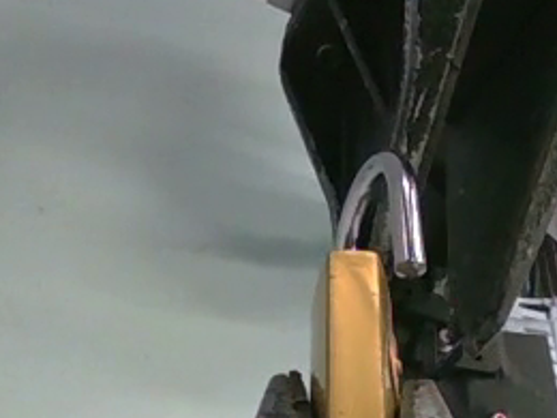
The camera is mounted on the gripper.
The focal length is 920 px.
[INFO] the brass padlock located at (354, 346) vs the spot at pixel (243, 228) closest: brass padlock located at (354, 346)
[INFO] depth at the spot at pixel (354, 31) (cm): 20.4
[INFO] the brass padlock located at (354, 346) to the spot at pixel (7, 376) dist (cm): 37.4
